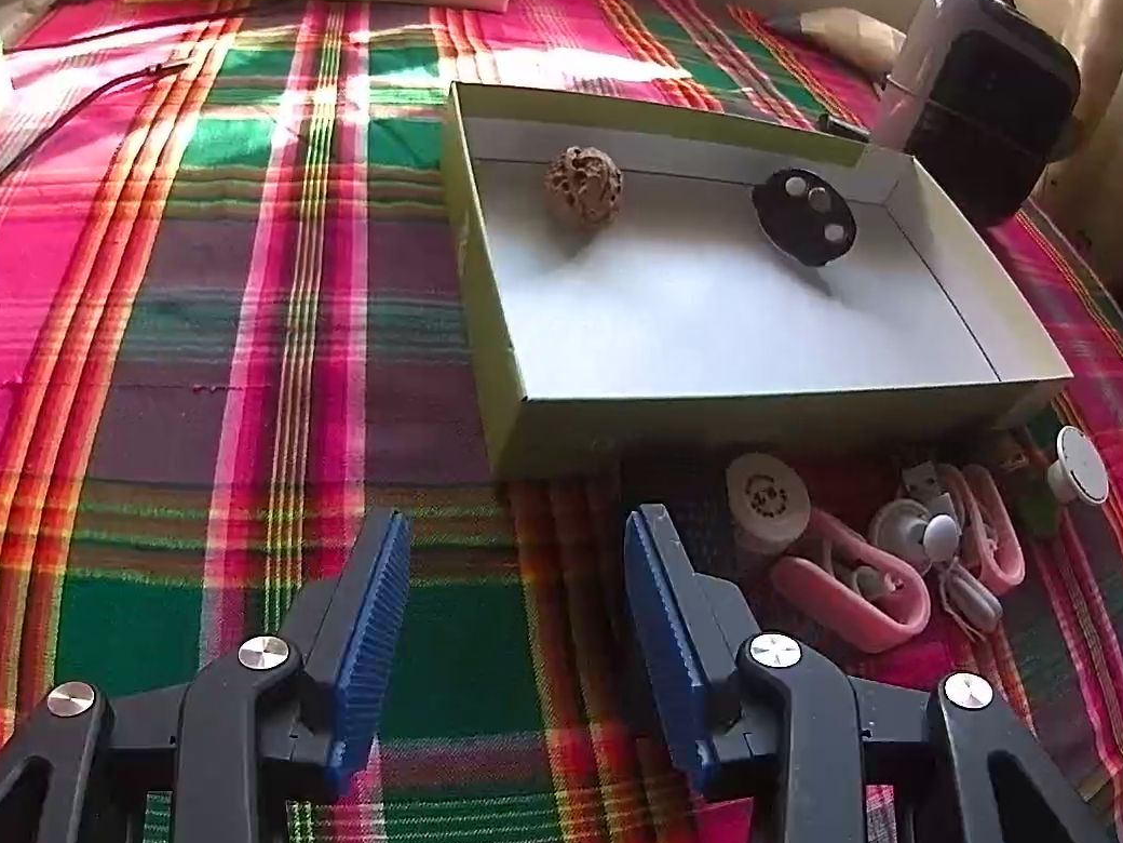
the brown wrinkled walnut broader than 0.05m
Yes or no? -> No
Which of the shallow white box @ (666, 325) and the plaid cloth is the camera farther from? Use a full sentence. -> Out of the shallow white box @ (666, 325) and the plaid cloth, the one further from the camera is the shallow white box.
